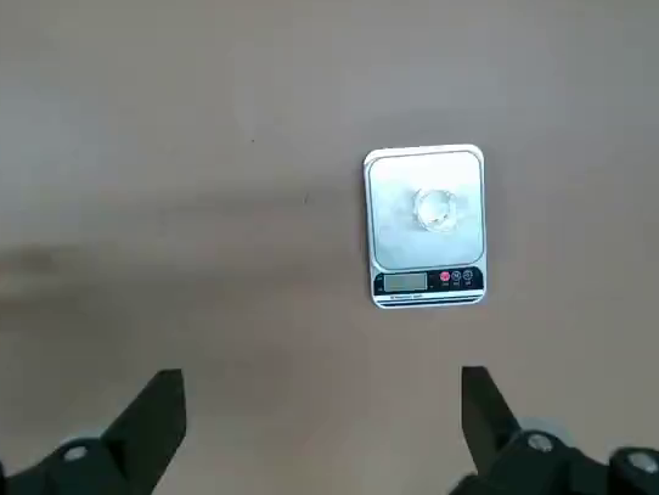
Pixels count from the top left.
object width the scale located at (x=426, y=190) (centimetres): 14.2
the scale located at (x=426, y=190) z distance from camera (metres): 0.568
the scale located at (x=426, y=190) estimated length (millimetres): 200
